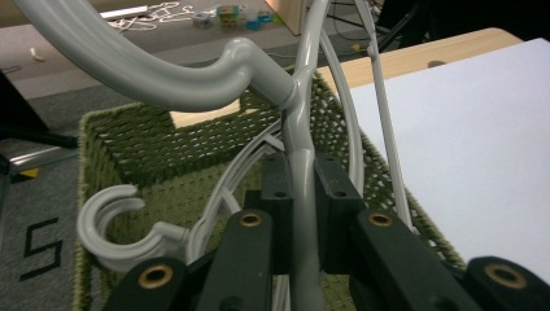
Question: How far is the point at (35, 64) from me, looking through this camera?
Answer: About 165.6 centimeters.

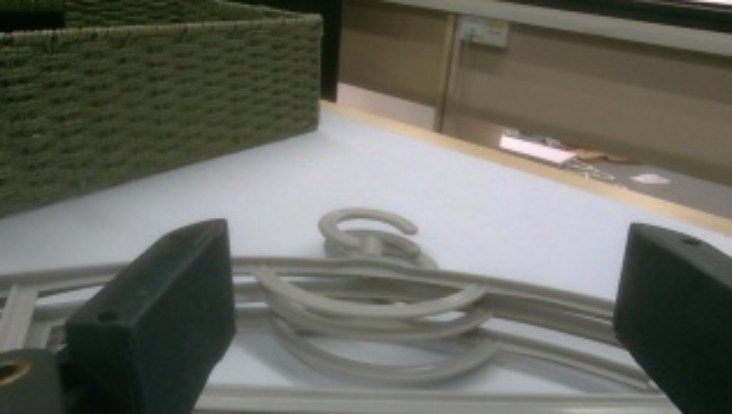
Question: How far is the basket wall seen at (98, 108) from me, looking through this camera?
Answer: About 38.3 centimeters.

